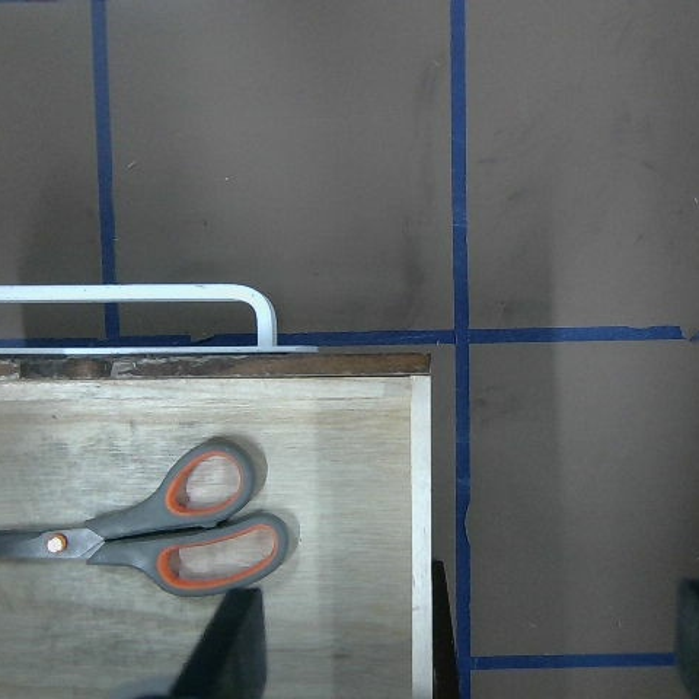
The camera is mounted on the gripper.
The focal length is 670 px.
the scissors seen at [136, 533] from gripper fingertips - 26.1 cm
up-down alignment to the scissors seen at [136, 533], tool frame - down: 5.8 cm
